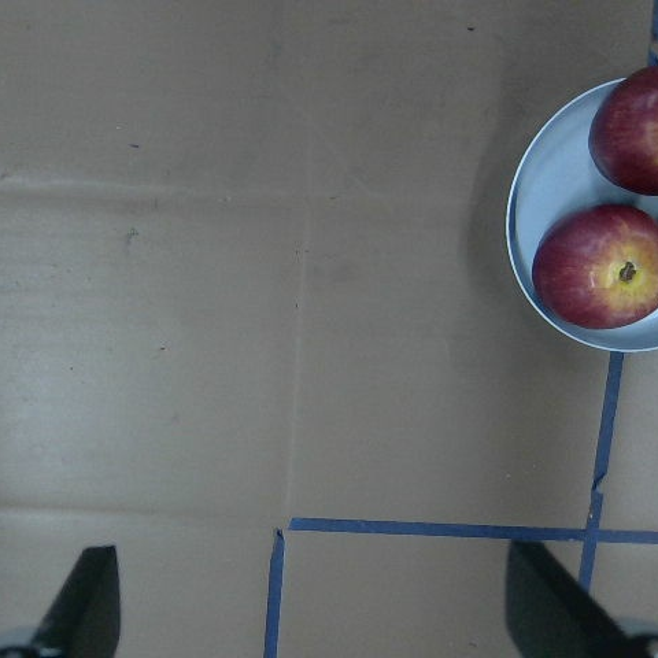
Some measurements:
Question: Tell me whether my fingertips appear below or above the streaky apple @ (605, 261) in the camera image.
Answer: below

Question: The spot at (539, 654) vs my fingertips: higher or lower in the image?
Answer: lower

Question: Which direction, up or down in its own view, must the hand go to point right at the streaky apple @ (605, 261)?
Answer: up

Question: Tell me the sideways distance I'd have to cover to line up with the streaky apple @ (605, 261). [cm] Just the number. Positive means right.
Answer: +19

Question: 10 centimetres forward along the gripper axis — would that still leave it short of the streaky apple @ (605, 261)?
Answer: yep

